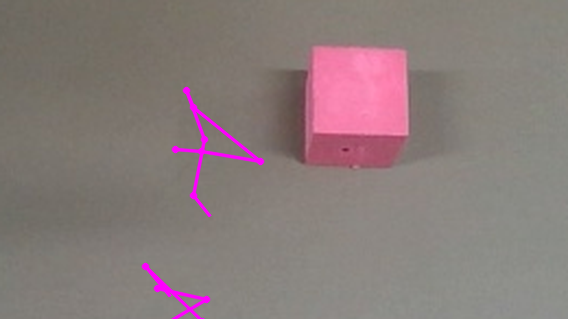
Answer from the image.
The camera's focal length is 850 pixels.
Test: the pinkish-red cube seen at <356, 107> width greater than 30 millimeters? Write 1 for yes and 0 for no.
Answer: 1
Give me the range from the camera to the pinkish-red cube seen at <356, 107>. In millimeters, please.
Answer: Approx. 527 millimeters
